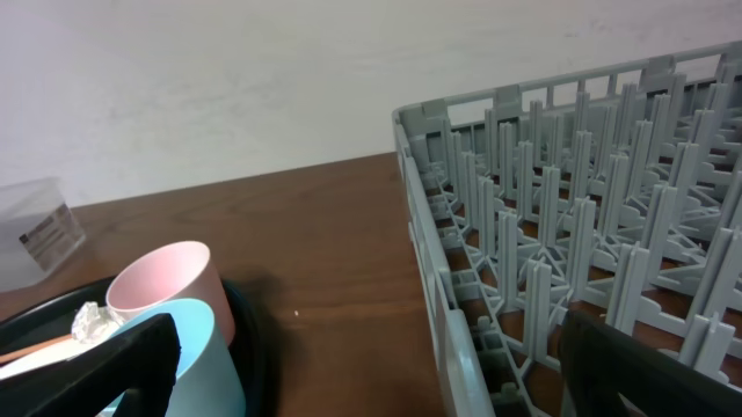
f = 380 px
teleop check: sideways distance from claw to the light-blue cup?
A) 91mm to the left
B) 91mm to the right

A

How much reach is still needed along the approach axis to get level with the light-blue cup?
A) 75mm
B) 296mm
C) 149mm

A

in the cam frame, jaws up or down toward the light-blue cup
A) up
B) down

B

